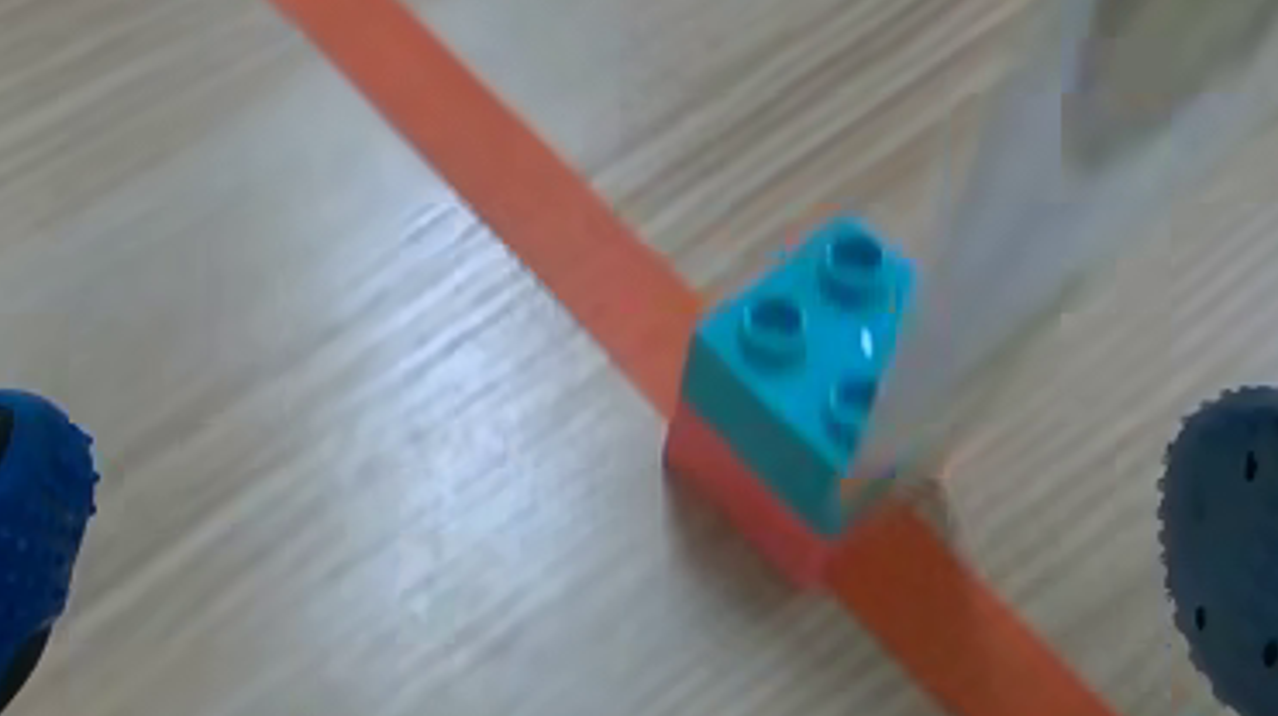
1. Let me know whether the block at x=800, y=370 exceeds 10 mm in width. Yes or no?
Yes.
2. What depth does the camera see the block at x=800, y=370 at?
Roughly 19 cm from the viewpoint.
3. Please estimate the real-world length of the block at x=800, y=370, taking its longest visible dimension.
I'd put the block at x=800, y=370 at 4 cm.
